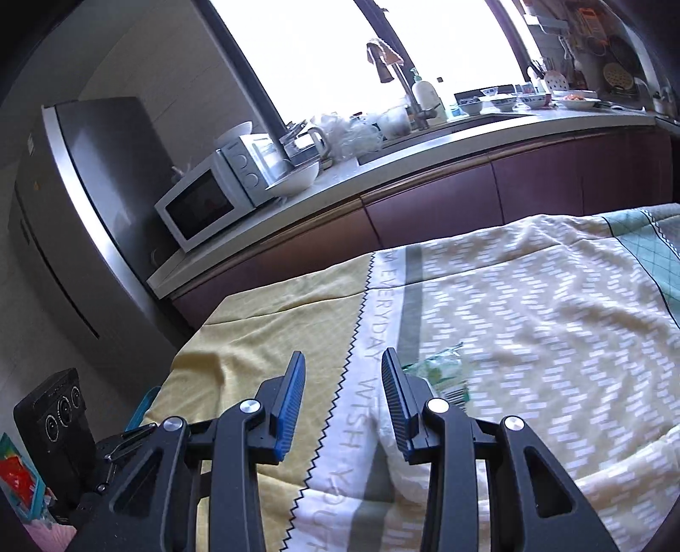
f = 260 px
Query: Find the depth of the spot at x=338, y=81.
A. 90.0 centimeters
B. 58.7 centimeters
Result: A. 90.0 centimeters
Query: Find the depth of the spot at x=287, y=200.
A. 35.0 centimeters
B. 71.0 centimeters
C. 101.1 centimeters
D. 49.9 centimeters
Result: B. 71.0 centimeters
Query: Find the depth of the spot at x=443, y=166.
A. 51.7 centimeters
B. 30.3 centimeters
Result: A. 51.7 centimeters
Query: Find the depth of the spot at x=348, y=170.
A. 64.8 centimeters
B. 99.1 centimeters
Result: A. 64.8 centimeters
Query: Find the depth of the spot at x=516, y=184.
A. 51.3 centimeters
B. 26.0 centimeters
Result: A. 51.3 centimeters
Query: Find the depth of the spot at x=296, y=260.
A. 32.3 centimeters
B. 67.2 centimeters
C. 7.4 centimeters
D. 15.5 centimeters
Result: B. 67.2 centimeters
